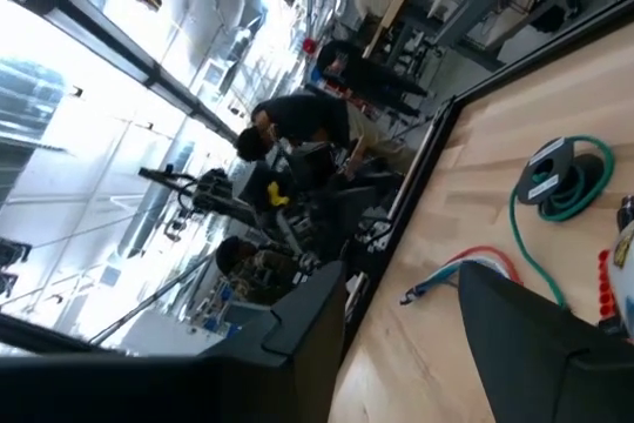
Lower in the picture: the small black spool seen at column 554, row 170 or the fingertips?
The fingertips
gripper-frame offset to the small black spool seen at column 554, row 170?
Right 0.143 m / down 0.027 m / forward 0.216 m
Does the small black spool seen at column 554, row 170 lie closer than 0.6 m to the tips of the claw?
Yes
